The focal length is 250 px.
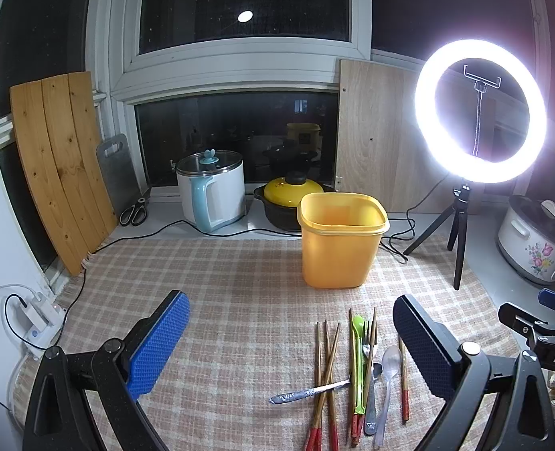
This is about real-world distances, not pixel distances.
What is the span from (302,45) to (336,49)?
8.6 centimetres

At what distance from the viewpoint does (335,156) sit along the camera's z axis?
60.2 centimetres

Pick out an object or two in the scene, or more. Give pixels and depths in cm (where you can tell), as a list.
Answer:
- black tripod [460,228]: 38.2 cm
- yellow-lidded black pot [288,204]: 53.2 cm
- white-blue kettle [212,192]: 52.7 cm
- clear plastic spoon [388,384]
- green plastic fork [357,366]: 28.8 cm
- empty yellow tub [340,244]: 35.9 cm

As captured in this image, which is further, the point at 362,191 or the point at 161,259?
the point at 362,191

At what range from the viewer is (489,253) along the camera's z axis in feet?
1.569

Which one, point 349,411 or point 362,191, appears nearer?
point 349,411

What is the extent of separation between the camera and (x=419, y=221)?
62.0 cm

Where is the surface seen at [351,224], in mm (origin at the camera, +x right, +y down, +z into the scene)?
(139, -2, 452)

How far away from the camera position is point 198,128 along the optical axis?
661 millimetres

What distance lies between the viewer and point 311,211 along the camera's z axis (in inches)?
17.00

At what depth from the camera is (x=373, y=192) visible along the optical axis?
63.4cm

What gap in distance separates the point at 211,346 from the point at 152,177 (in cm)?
62.7

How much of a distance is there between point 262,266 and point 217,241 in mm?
133

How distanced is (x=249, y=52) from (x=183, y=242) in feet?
1.590

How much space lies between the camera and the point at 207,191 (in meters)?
0.521

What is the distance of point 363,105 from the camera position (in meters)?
0.534

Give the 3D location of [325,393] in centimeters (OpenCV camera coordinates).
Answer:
(5.9, 21.4, 25.6)

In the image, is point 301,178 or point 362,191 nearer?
point 301,178
